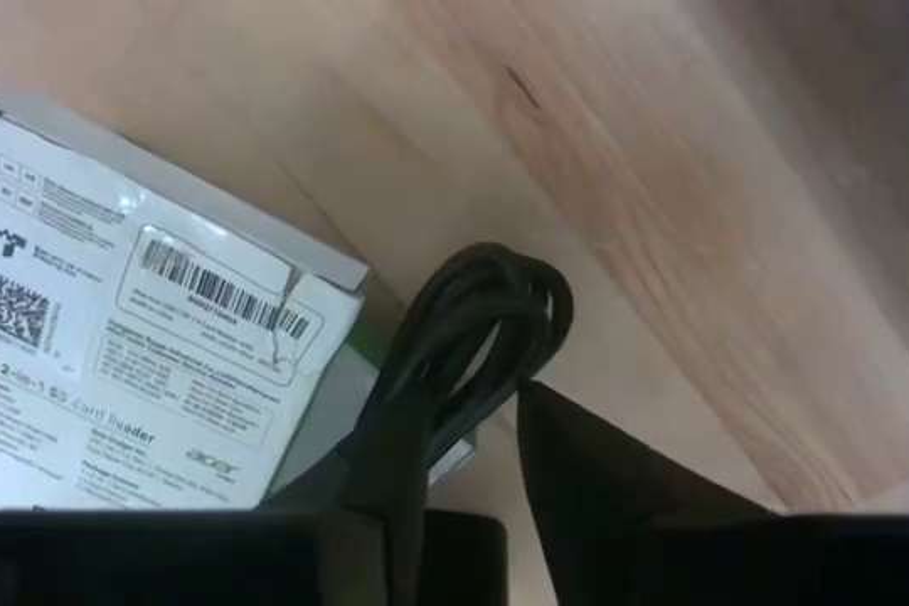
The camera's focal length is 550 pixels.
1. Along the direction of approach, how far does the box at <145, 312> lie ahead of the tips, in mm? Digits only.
10
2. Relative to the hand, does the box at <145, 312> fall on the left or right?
left
